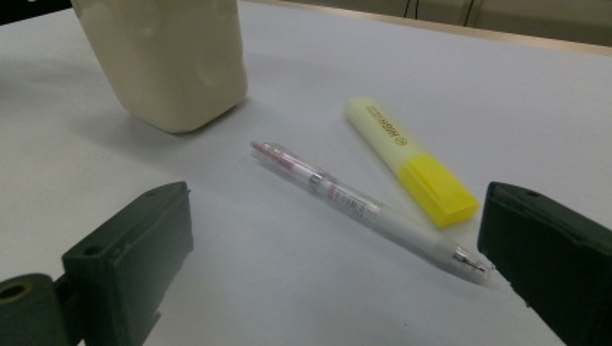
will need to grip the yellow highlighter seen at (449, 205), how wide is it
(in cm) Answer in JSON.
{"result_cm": 2.2}
